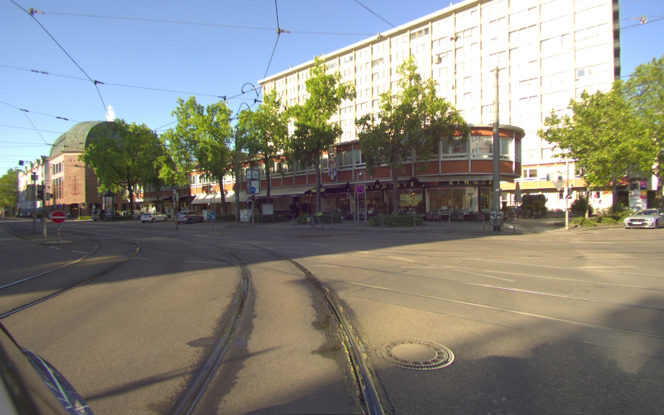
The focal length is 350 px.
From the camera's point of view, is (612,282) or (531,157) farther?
(531,157)

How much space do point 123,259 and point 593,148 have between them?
32.4 m

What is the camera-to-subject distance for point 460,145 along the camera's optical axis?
29113mm

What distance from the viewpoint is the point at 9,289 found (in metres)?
7.39

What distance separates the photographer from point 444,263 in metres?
9.27

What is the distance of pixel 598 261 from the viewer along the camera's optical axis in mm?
8961

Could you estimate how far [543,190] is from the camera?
55.0m

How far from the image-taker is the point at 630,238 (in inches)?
616

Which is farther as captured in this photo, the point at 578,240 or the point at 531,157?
the point at 531,157

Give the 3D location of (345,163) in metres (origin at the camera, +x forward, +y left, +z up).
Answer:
(36.24, -1.96, 4.36)

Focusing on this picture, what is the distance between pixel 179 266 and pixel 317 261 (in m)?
3.90

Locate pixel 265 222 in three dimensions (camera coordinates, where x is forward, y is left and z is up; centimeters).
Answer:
(3655, 655, -170)

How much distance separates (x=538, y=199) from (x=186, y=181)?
48.7m

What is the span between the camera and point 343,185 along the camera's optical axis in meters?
36.2

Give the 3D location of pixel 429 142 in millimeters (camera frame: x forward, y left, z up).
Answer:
(26159, -7799, 4713)

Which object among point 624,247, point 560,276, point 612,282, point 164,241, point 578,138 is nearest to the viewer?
point 612,282

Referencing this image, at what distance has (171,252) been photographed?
13.4 m

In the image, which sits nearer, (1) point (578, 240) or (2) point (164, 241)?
(1) point (578, 240)

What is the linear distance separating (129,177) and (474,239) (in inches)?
2309

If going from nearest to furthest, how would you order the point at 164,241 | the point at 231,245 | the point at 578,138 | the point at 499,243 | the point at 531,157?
the point at 499,243 → the point at 231,245 → the point at 164,241 → the point at 578,138 → the point at 531,157

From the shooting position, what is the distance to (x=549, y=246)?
12846 mm

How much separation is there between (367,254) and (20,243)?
22.6 metres

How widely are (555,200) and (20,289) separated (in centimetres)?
6310
